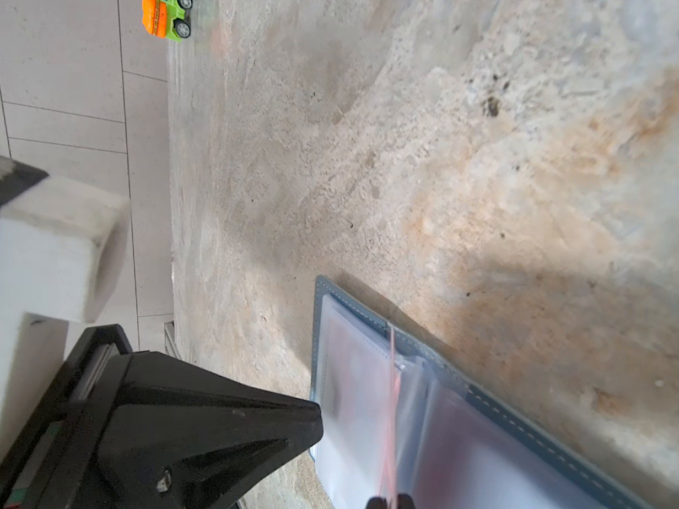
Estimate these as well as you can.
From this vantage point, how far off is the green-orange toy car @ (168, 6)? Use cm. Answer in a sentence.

The depth of the green-orange toy car @ (168, 6) is 40.4 centimetres.

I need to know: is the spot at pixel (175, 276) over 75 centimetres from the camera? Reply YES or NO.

NO.

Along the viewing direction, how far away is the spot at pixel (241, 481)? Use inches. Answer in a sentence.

The spot at pixel (241, 481) is at a depth of 6.2 inches.

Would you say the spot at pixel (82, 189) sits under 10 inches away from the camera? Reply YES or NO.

YES.

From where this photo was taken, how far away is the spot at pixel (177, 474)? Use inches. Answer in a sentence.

From the lens, the spot at pixel (177, 474) is about 5.9 inches away.

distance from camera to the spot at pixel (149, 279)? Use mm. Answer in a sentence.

The estimated depth of the spot at pixel (149, 279) from the camera is 637 millimetres.

